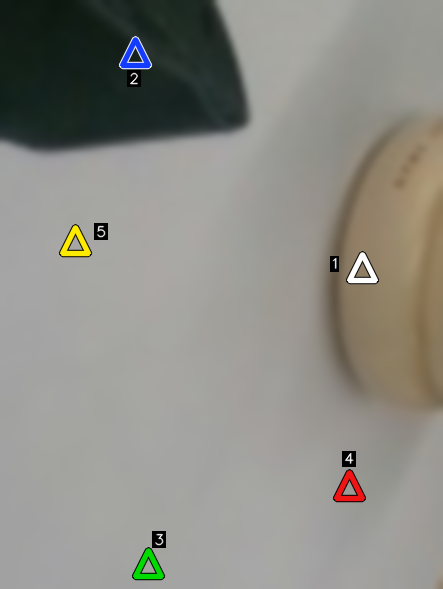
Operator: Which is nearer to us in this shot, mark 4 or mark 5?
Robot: mark 5
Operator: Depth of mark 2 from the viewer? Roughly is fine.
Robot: 77 millimeters
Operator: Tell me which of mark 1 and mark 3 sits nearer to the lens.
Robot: mark 3
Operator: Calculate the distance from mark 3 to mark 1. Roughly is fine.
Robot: 117 millimeters
